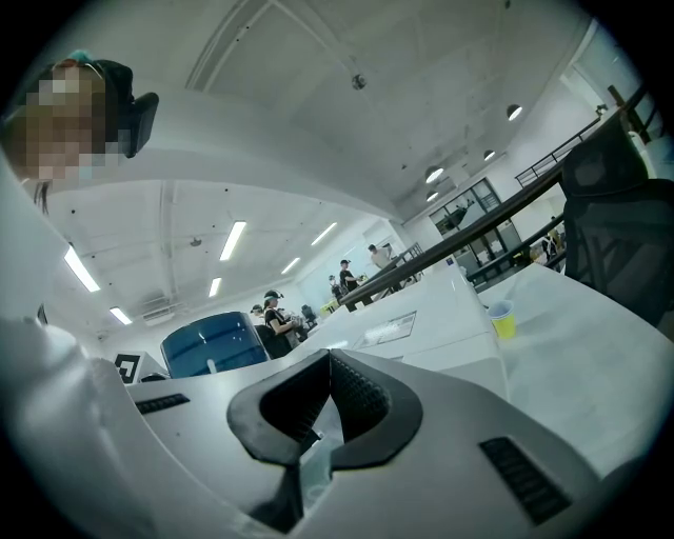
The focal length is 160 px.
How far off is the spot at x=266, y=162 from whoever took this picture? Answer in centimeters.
101.2 cm

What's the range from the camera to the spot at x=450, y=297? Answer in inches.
6.9 in

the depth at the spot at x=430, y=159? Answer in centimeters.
353.0 cm

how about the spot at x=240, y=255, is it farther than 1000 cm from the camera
no

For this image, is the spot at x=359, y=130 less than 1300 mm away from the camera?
no

